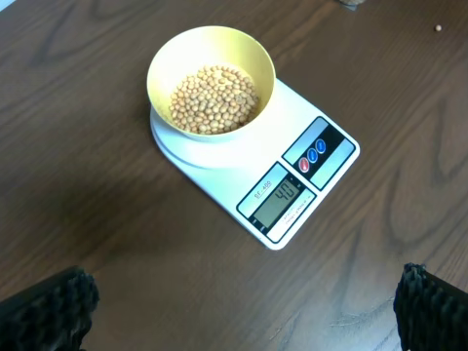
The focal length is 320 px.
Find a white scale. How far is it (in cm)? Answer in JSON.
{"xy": [268, 174], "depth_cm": 32.9}
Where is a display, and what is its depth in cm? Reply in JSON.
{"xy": [279, 200], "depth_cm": 32.4}
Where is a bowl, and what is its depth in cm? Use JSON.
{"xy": [210, 45], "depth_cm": 32.5}
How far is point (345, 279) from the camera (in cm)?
31.7
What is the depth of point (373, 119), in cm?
37.6
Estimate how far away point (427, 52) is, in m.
0.41
